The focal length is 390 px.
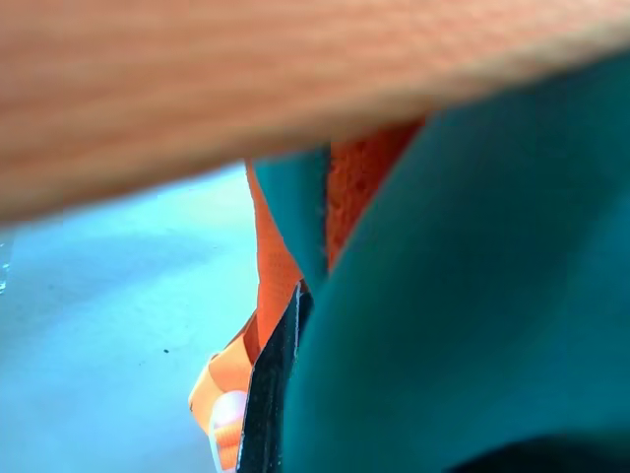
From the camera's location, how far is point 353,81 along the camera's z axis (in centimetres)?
4.5

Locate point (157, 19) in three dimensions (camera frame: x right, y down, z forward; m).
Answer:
(-0.019, -0.026, 0.047)

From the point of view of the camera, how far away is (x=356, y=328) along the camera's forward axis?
0.197 ft

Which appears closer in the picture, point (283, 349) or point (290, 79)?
point (290, 79)

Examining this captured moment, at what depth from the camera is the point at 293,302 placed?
0.08m

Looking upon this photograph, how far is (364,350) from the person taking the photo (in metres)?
0.06

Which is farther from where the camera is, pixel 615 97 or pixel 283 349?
pixel 283 349

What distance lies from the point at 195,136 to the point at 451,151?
0.106 feet

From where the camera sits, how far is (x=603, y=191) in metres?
0.05

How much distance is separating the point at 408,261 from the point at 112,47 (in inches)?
1.74

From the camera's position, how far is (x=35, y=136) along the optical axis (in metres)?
0.03

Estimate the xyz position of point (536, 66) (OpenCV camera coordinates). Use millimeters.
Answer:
(29, -22, 49)

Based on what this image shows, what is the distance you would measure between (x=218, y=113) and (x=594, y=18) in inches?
2.35

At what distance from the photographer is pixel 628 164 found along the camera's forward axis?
4.6 cm

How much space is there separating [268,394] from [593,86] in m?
0.07

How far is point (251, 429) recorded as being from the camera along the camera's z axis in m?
0.07

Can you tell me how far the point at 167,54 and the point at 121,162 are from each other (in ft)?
0.05

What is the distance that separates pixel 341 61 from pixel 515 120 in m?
0.02

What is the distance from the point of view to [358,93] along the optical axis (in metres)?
0.05

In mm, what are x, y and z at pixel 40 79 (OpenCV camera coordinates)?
(-23, -14, 33)

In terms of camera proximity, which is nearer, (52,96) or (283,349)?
(52,96)
